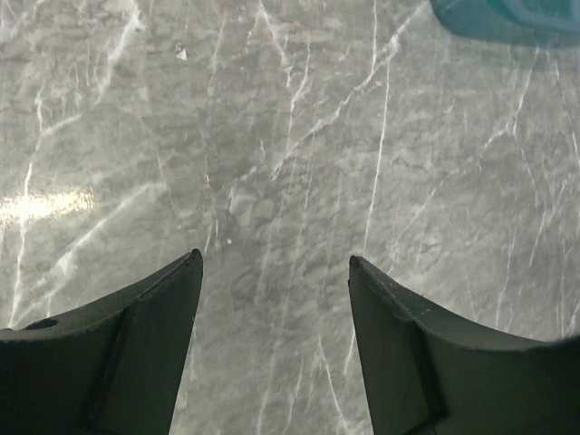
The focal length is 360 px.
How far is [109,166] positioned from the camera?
26.5cm

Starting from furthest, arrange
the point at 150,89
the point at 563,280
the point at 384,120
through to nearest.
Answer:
the point at 563,280, the point at 384,120, the point at 150,89

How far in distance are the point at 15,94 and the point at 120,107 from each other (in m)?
0.066

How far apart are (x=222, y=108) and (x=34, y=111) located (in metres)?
0.136

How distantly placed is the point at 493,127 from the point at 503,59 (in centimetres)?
9.8

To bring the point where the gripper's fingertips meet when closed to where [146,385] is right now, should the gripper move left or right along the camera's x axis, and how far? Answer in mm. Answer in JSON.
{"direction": "left", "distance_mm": 32}

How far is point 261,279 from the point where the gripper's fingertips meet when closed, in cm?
16.8

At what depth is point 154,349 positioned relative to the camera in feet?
0.323

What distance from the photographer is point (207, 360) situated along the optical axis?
0.291 metres

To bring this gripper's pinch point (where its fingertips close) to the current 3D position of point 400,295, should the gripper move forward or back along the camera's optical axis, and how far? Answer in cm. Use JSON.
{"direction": "back", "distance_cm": 4.9}

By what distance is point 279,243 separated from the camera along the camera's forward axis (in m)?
0.321

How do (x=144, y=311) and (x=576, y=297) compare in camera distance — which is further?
(x=576, y=297)

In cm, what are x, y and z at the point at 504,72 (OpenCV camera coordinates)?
(28.6, -19.5, 46.6)

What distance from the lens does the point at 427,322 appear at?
0.082 meters

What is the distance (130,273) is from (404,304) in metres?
0.232

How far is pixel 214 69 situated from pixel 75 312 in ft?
0.866

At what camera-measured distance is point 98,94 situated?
0.264 m

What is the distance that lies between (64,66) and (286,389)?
31.7 centimetres

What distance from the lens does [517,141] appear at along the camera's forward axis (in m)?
0.472

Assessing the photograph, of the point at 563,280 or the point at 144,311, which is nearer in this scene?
the point at 144,311

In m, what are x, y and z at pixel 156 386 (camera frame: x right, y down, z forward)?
(-0.038, 0.047, 0.100)

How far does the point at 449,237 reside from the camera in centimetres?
41.2

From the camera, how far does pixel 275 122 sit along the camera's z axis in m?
0.324

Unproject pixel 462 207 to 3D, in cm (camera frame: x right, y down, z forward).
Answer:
(20.8, -1.5, 42.3)

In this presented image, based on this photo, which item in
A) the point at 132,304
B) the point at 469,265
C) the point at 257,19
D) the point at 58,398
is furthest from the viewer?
the point at 469,265

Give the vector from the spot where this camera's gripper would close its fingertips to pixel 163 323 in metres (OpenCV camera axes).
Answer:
(-0.031, 0.013, -0.044)
